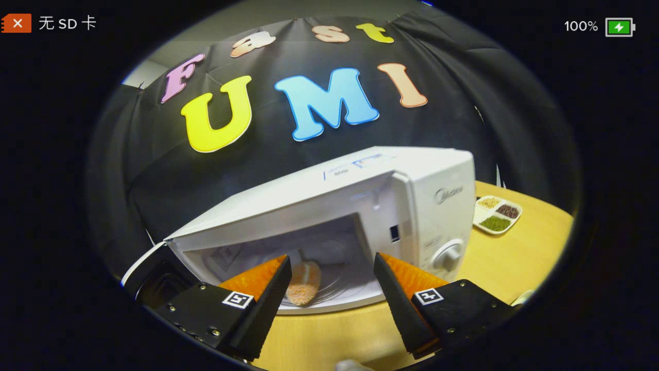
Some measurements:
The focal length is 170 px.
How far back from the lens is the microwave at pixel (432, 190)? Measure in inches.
~4.5 in
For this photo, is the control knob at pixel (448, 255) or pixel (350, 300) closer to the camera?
the control knob at pixel (448, 255)
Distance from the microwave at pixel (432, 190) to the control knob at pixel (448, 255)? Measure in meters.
~0.091 m
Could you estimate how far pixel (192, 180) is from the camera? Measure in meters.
~0.464 m
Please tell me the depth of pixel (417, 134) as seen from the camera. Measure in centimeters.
~57.0 cm
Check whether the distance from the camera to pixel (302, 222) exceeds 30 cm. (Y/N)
N
